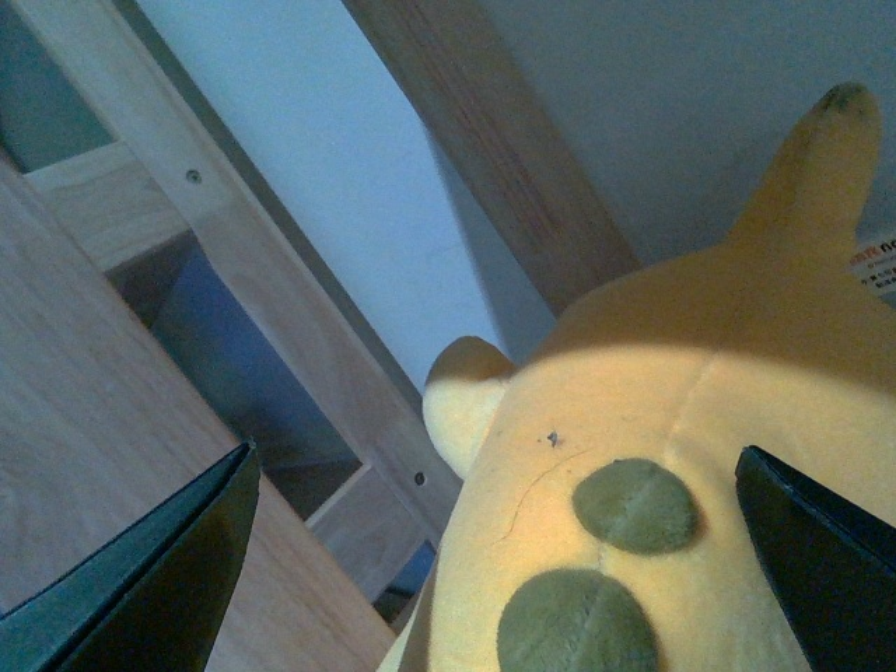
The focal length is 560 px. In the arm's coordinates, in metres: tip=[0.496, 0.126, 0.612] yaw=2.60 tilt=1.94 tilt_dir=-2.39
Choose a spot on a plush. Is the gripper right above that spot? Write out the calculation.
Plush: at (595, 552)
Going straight down, the gripper lands at: (517, 503)
Offset right in the image: about 0.006 m
Offset up in the image: about -0.013 m
Image right, in the arm's axes = (cos(yaw), sin(yaw)) = (cos(2.60), sin(2.60)) = (-0.857, 0.516)
Image up, in the arm's axes = (-sin(yaw), cos(yaw)) = (-0.516, -0.857)
Move = offset right * image right + offset up * image up = 0.006 * (-0.857, 0.516) + (-0.013) * (-0.516, -0.857) = (0.002, 0.014) m
Goal = tip + move = (0.496, 0.126) + (0.002, 0.014) = (0.498, 0.140) m
Distance to move = sqrt(0.002^2 + 0.014^2) = 0.014 m
Lined up (within 0.02 m)? 0.014 < 0.02, so yes
